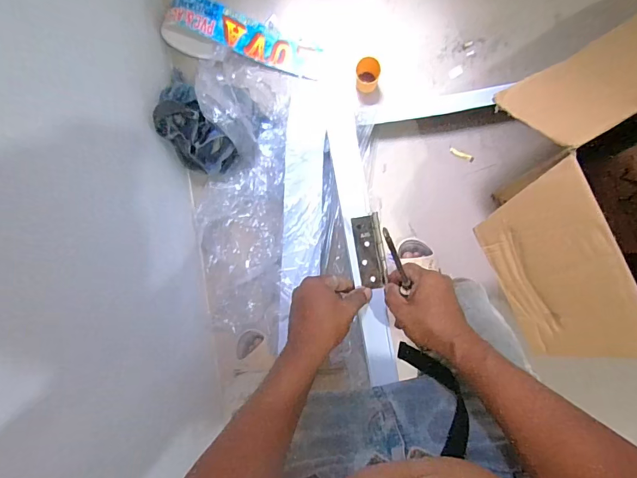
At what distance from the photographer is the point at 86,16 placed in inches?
28.43

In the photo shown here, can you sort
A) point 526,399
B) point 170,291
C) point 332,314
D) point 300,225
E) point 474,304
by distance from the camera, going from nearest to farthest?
1. point 526,399
2. point 332,314
3. point 474,304
4. point 170,291
5. point 300,225

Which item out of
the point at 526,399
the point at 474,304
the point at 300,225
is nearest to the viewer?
the point at 526,399

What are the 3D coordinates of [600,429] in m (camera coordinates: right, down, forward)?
(0.231, 0.156, 0.317)

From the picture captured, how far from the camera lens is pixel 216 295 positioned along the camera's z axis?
1.096 m

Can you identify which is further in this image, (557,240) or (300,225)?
(300,225)

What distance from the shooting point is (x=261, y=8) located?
114.2cm

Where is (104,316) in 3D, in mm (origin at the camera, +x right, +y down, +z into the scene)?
(-347, 126, 665)

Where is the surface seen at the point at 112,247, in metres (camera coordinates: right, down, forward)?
(-0.351, 0.016, 0.704)

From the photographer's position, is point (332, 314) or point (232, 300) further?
point (232, 300)

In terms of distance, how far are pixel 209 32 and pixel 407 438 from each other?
1003 millimetres

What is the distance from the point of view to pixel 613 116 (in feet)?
2.160

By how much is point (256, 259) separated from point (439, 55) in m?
0.725

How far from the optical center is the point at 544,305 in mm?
737

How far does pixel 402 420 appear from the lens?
46.2 cm

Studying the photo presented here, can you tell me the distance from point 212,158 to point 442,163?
0.611 metres

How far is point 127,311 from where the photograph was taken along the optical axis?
2.404 ft

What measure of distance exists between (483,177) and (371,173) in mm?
299

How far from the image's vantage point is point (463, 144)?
3.523 feet

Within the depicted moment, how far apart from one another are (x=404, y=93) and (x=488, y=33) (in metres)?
0.264

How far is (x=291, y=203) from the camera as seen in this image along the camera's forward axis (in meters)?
1.030

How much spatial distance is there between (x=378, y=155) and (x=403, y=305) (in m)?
0.713

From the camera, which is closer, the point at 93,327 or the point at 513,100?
the point at 93,327
